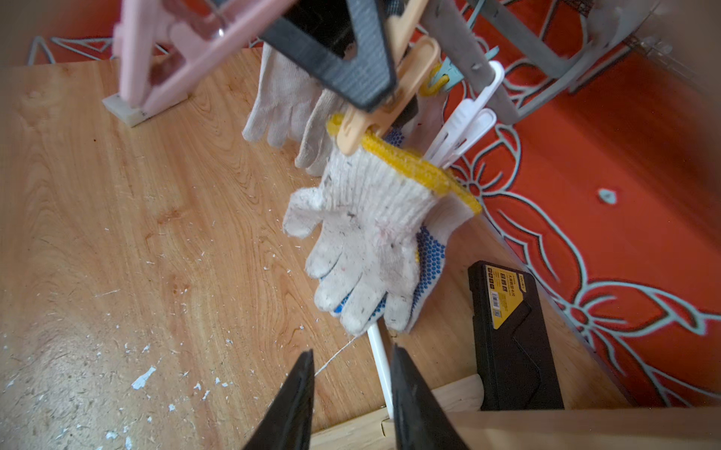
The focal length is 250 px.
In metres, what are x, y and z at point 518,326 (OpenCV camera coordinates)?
(0.208, 0.125, 0.317)

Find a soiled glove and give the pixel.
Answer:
[366,241]

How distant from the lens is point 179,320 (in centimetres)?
26.6

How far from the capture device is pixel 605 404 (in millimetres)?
318

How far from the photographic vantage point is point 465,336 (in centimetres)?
32.1

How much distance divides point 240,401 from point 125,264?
0.19 m

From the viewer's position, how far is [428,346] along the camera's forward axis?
0.30 m

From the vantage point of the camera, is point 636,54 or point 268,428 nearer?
point 268,428

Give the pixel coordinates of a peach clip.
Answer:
(371,114)

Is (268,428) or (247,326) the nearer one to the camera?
(268,428)

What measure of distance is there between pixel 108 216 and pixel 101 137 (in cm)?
13.0

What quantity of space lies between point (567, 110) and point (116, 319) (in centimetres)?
55.9

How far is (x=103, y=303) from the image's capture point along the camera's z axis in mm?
259

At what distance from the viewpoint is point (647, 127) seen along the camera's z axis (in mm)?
265

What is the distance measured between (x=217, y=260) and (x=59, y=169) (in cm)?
23.2

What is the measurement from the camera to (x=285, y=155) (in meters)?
0.41

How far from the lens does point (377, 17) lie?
0.10m

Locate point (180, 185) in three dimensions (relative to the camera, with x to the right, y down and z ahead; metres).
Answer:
(-0.233, -0.043, 0.341)

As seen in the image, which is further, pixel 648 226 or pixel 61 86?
pixel 61 86
